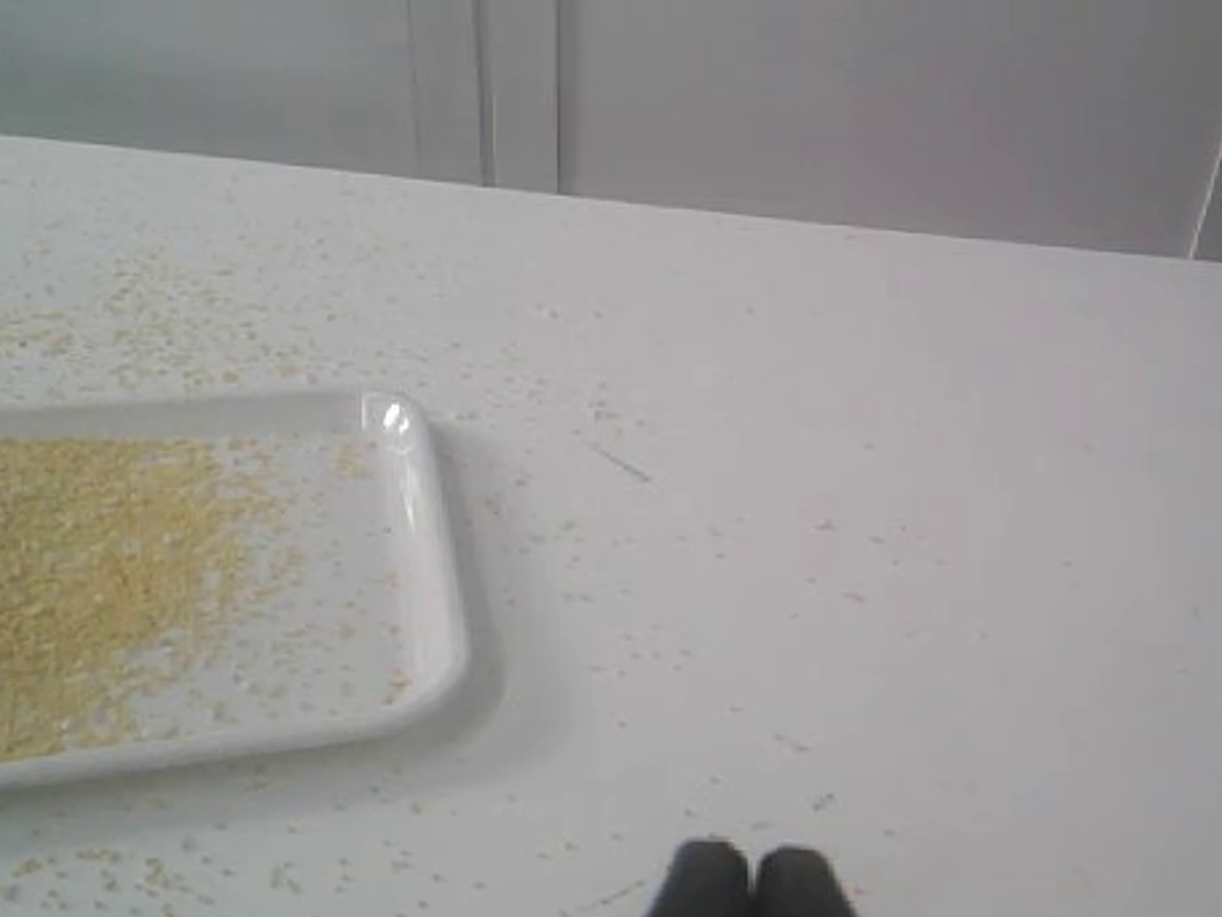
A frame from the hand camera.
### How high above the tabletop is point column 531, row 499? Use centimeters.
0.0 centimetres

